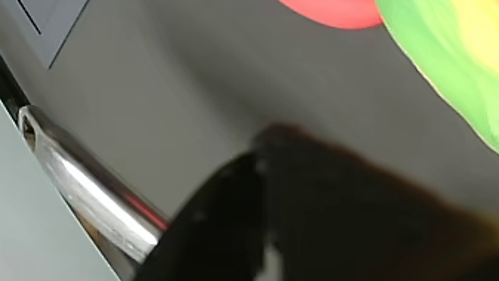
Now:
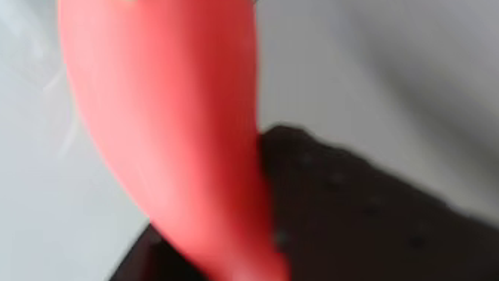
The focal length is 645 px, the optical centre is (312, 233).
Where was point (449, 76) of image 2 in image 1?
[228, 44]
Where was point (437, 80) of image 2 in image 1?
[219, 50]
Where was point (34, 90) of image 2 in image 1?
out of view
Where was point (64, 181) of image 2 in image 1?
out of view
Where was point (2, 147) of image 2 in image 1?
out of view
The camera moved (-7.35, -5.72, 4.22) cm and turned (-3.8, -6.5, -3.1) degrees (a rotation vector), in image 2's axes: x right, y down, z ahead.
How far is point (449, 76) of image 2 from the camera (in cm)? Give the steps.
In image 1: (228, 44)
Lens distortion: too large to triangulate
Depth by eye ≈ 32.2 cm
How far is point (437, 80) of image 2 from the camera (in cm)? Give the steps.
In image 1: (219, 50)
Lens distortion: too large to triangulate
Depth by eye ≈ 32.8 cm
